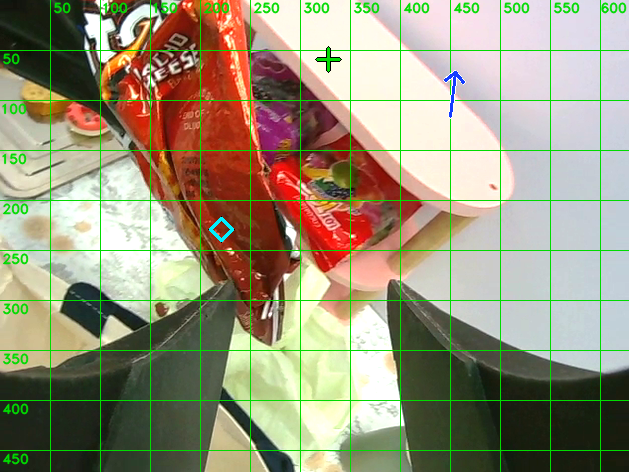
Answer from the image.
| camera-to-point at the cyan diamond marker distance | 0.15 meters |
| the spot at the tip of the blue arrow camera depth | 0.46 meters |
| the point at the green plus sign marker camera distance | 0.37 meters |
